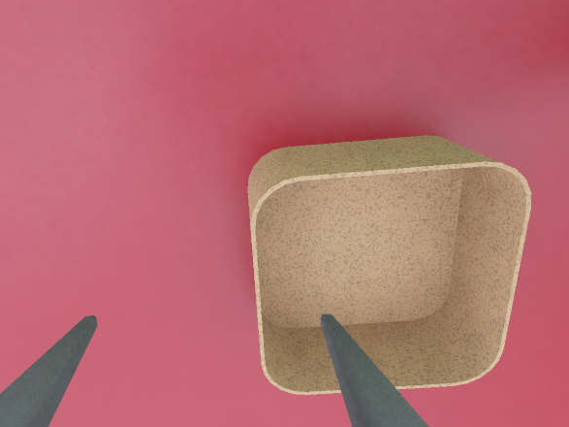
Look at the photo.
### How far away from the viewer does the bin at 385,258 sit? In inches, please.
11.9 in.

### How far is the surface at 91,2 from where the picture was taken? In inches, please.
8.6 in.

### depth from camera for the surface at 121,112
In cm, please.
24.4 cm.

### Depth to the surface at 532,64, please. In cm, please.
26.4 cm.

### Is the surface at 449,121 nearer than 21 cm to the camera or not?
No.

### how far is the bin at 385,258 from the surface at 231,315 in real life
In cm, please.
12.3 cm.

